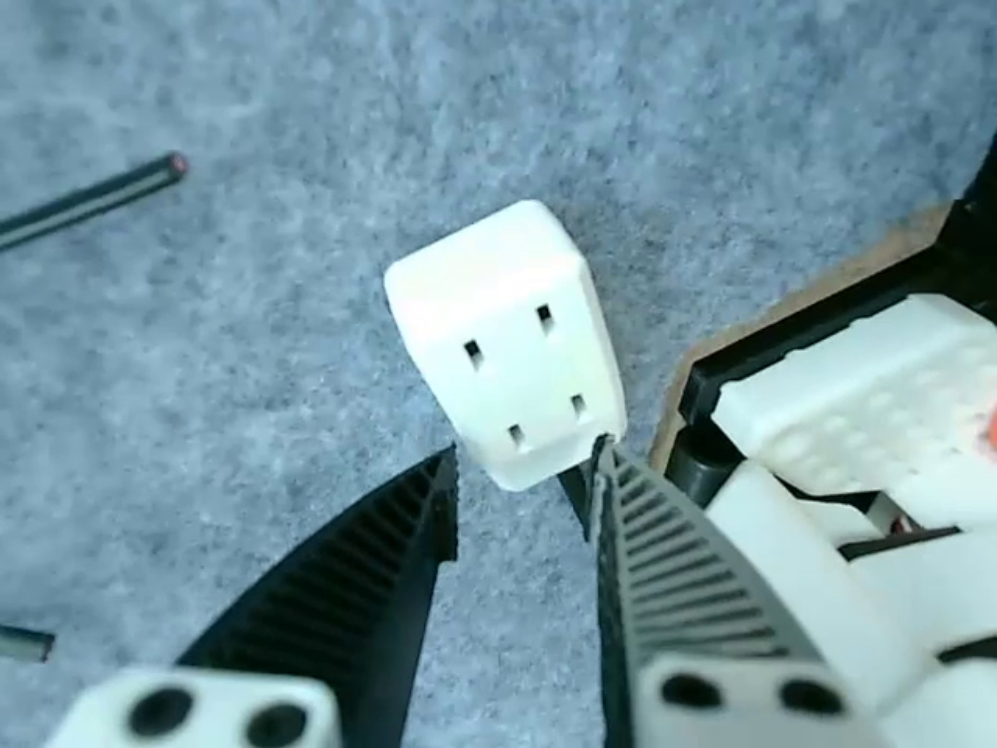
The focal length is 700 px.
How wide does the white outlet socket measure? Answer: about 3.0 centimetres
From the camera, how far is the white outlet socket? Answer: about 11.2 centimetres
